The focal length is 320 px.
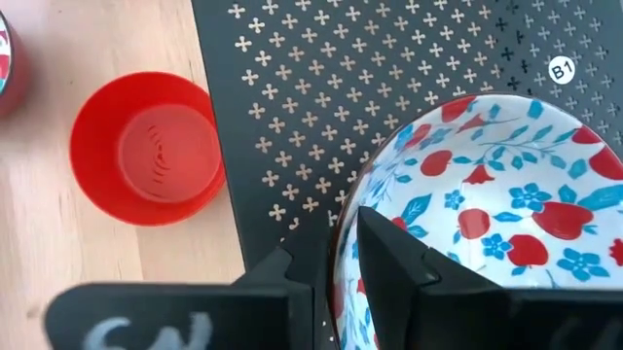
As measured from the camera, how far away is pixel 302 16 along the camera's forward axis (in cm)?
15.2

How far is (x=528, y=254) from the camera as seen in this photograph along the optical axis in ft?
0.476

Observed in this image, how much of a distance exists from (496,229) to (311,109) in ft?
0.347

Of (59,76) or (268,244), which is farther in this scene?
(59,76)

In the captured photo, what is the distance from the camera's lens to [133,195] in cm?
27.8

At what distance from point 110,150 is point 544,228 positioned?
0.318 meters

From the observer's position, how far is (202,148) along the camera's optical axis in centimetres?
29.0

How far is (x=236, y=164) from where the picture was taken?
14.7 centimetres

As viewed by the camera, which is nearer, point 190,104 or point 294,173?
point 294,173

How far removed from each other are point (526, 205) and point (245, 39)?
0.152m

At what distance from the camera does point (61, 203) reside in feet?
0.892

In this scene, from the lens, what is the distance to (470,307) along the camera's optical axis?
4.6 centimetres

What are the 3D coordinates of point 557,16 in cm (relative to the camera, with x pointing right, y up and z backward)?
(13.9, 8.9, -17.5)

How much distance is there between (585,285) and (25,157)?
0.392 m

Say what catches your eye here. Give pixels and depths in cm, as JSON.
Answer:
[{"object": "floral bowl", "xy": [487, 203], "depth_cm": 14.8}]

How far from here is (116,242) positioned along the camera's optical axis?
0.278 metres

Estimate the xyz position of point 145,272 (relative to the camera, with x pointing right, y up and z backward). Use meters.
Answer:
(-0.147, -0.088, -0.281)
